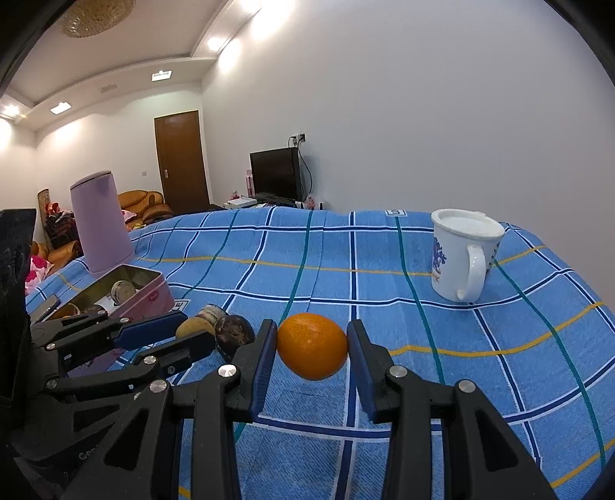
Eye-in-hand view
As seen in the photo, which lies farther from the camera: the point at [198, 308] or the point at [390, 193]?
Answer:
the point at [390, 193]
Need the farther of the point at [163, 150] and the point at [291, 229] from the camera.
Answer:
the point at [163, 150]
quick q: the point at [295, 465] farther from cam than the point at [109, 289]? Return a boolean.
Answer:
false
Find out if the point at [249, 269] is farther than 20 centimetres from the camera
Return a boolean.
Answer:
true
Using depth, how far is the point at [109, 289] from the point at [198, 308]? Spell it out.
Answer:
twenty centimetres
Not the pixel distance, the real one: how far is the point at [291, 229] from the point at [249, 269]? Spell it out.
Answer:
ten centimetres
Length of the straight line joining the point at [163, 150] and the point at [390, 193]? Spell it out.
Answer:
four hundred two centimetres
